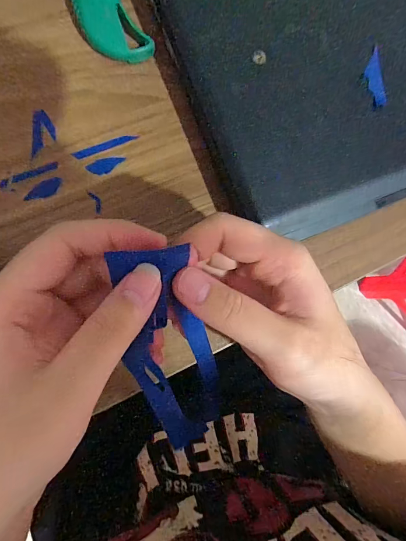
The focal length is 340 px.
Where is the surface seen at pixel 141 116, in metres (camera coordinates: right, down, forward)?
(-0.046, -0.115, 0.250)

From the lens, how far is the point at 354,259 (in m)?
0.271

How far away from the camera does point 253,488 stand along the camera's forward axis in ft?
0.954

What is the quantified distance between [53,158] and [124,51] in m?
0.093

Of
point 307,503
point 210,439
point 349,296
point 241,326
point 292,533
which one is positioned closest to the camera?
point 241,326

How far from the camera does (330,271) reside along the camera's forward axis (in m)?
0.268

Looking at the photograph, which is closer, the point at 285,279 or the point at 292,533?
the point at 285,279

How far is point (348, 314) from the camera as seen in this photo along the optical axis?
113.1 cm

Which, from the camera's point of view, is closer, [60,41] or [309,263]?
[309,263]

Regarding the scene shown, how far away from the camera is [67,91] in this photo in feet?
0.804

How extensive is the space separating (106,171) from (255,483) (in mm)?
290

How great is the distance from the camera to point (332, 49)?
0.801 feet

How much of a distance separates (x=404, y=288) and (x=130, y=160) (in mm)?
1293

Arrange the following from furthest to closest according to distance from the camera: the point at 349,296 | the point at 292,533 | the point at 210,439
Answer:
the point at 349,296, the point at 210,439, the point at 292,533

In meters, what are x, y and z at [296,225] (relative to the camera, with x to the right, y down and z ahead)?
(0.064, -0.031, 0.231)

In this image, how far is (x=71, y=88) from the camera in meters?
0.246

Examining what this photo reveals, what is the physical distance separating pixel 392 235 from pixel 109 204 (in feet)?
0.749

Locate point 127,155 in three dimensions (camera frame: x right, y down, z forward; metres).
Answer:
(-0.055, -0.083, 0.245)

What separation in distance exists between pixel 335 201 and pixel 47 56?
0.232m

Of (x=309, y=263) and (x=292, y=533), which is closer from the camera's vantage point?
(x=309, y=263)

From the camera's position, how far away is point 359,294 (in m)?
1.122

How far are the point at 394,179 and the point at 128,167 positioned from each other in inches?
7.70

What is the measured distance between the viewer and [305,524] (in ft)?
0.759
